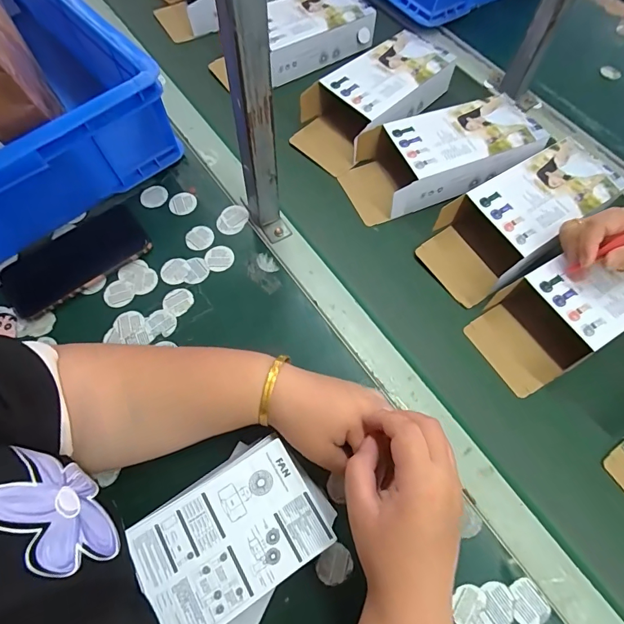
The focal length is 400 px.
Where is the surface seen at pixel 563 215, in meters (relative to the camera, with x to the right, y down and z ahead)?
(0.280, -0.107, 0.439)

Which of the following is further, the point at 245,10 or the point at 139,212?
the point at 139,212

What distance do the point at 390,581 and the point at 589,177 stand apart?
48.0 centimetres

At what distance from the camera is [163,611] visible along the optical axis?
291 millimetres

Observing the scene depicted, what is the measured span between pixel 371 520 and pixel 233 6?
1.203ft

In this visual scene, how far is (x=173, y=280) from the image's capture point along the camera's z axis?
45.5 cm

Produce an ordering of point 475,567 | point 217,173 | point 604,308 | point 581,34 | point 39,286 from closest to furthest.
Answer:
point 475,567 < point 604,308 < point 39,286 < point 217,173 < point 581,34

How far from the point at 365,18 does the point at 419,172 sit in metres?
0.305

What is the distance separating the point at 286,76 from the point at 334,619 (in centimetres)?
65.8

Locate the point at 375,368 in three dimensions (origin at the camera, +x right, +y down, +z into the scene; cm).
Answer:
(6.7, 6.0, 41.6)

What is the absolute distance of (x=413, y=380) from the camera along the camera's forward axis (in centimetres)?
40.8

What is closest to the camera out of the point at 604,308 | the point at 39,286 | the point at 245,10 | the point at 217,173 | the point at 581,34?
the point at 245,10

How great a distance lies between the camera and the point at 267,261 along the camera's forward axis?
463 mm

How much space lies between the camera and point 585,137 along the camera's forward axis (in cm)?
56.3

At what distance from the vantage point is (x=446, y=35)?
64.1cm

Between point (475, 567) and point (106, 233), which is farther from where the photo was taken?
point (106, 233)

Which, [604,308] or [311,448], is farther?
[604,308]

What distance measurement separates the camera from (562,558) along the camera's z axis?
344 mm

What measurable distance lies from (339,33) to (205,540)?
0.663 m

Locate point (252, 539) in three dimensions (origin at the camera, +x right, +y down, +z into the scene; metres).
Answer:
(-0.047, 0.179, 0.310)

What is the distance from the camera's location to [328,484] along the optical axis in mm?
368

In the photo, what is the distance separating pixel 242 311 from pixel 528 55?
51.5 centimetres

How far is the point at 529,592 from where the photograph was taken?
1.083 ft
